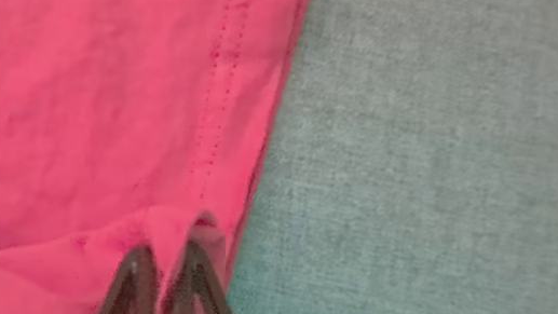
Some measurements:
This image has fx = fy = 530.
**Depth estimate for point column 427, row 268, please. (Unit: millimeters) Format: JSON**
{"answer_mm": 152}

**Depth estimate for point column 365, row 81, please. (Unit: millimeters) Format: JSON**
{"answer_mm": 155}

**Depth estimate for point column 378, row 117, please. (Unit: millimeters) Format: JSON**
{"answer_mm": 155}

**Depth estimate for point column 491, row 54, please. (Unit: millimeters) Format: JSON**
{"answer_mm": 162}

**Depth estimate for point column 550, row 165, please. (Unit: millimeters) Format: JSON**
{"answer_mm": 160}

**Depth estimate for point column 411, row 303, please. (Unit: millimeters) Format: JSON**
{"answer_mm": 150}

